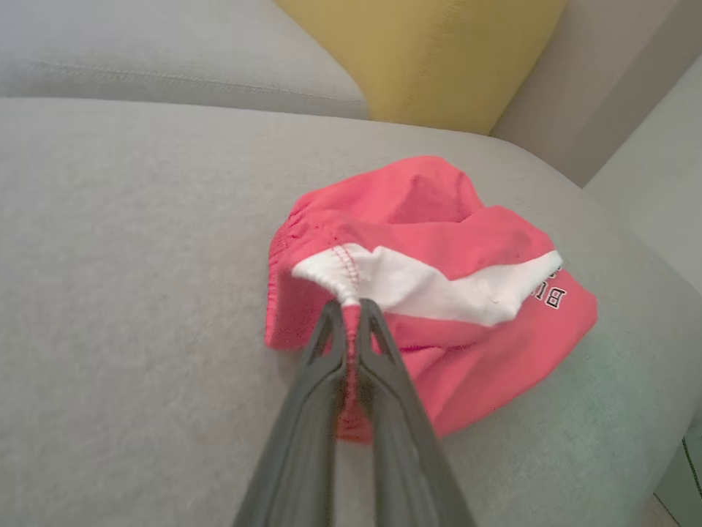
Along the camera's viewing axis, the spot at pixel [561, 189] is fifty-five centimetres out.
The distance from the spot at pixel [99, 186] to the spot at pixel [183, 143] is nine centimetres.
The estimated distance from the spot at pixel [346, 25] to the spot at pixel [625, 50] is fifty-three centimetres.
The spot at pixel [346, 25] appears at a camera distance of seventy-four centimetres.
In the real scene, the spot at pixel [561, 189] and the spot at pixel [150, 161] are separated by fifty-six centimetres, point to point.
